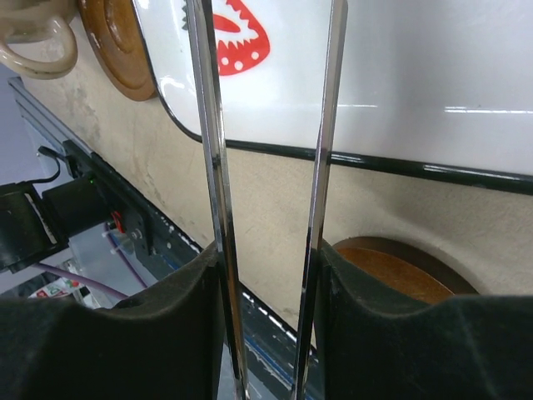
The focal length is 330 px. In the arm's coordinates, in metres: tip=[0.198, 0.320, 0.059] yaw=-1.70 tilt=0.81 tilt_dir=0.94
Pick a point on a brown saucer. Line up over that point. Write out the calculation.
Brown saucer: at (110, 20)
Going straight down, the gripper lands at: (329, 199)
Error right in the image ≈ -0.191 m
Error up in the image ≈ 0.085 m
Image right, in the arm's axes = (cos(yaw), sin(yaw)) = (cos(-1.70), sin(-1.70)) = (-0.129, -0.992)
Image up, in the arm's axes = (-sin(yaw), cos(yaw)) = (0.992, -0.129)
Move = error right × image right + error up × image up = -0.191 × (-0.129, -0.992) + 0.085 × (0.992, -0.129) = (0.109, 0.179) m
Target = tip + move = (0.198, 0.320) + (0.109, 0.179) = (0.307, 0.499) m
Distance to move = √(0.109² + 0.179²) = 0.210 m
Already lined up (within 0.02 m)? 0.210 ≥ 0.02, so no
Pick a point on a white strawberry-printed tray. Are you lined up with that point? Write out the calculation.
White strawberry-printed tray: at (437, 79)
Going straight down, the gripper lands at: (329, 199)
Error right in the image ≈ 0.044 m
Error up in the image ≈ 0.068 m
Image right, in the arm's axes = (cos(yaw), sin(yaw)) = (cos(-1.70), sin(-1.70)) = (-0.129, -0.992)
Image up, in the arm's axes = (-sin(yaw), cos(yaw)) = (0.992, -0.129)
Move = error right × image right + error up × image up = 0.044 × (-0.129, -0.992) + 0.068 × (0.992, -0.129) = (0.062, -0.052) m
Target = tip + move = (0.198, 0.320) + (0.062, -0.052) = (0.260, 0.268) m
Distance to move = √(0.062² + (-0.052)²) = 0.081 m
Lined up (within 0.02 m)? 0.081 ≥ 0.02, so no
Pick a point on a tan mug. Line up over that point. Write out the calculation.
Tan mug: at (28, 21)
Going straight down, the gripper lands at: (329, 199)
Error right in the image ≈ -0.222 m
Error up in the image ≈ 0.085 m
Image right, in the arm's axes = (cos(yaw), sin(yaw)) = (cos(-1.70), sin(-1.70)) = (-0.129, -0.992)
Image up, in the arm's axes = (-sin(yaw), cos(yaw)) = (0.992, -0.129)
Move = error right × image right + error up × image up = -0.222 × (-0.129, -0.992) + 0.085 × (0.992, -0.129) = (0.113, 0.209) m
Target = tip + move = (0.198, 0.320) + (0.113, 0.209) = (0.311, 0.529) m
Distance to move = √(0.113² + 0.209²) = 0.238 m
Already lined up (within 0.02 m)? 0.238 ≥ 0.02, so no
